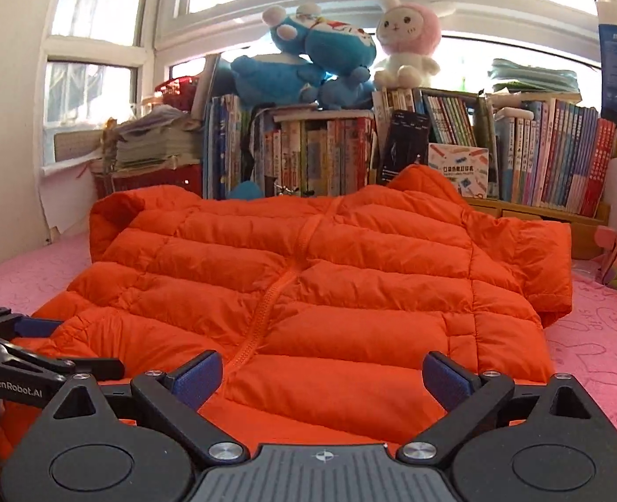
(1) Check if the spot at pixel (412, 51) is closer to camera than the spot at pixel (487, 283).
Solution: No
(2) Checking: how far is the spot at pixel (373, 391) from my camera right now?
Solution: 16.7 centimetres
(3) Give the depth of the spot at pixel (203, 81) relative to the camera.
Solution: 64.7 centimetres
